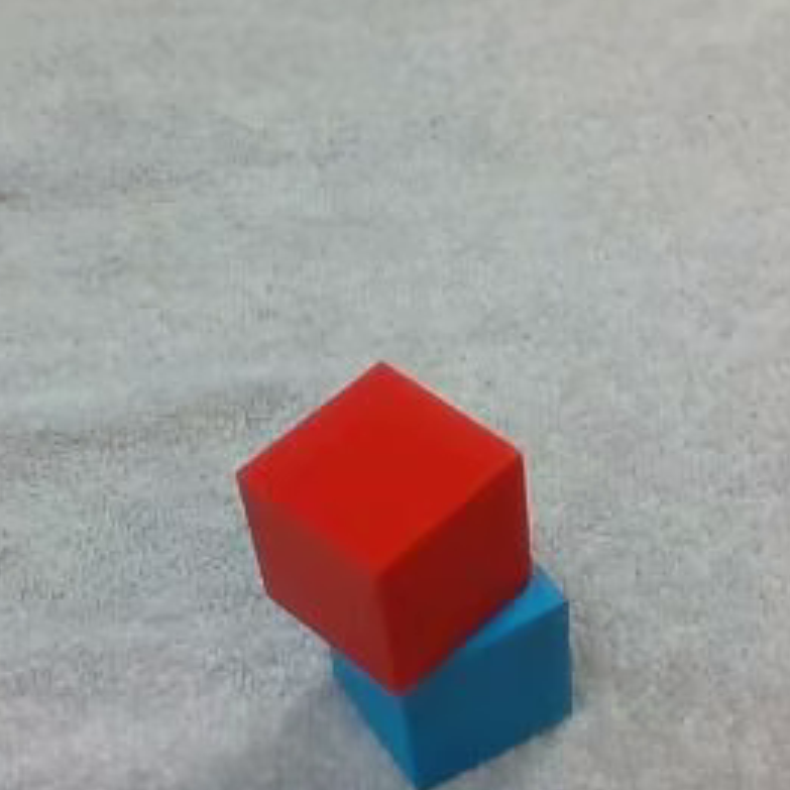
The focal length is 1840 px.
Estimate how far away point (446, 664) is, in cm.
35.1
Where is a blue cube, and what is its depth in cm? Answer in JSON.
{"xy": [458, 691], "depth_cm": 35.8}
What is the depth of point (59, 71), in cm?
56.4
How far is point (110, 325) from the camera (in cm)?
48.1
